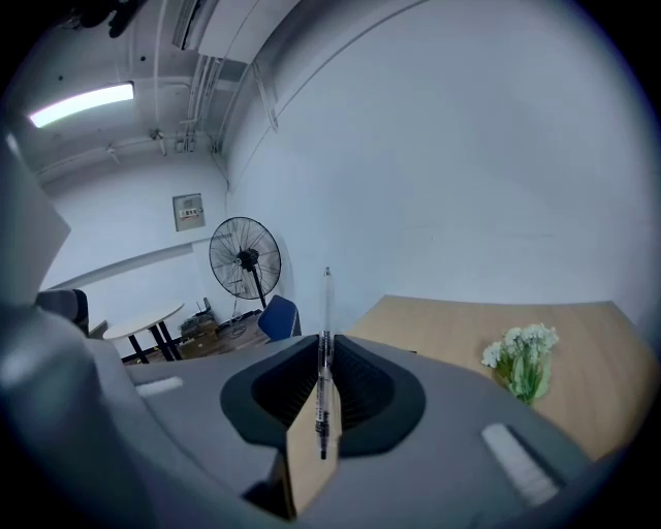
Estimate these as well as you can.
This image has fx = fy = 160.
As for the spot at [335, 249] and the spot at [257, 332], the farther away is the spot at [257, 332].
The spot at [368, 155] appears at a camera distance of 24.2 inches.
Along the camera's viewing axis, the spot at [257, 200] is 59.2 inches out.
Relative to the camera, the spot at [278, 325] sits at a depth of 30.0 inches.
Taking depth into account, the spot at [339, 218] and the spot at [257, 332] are 79.7 inches apart.
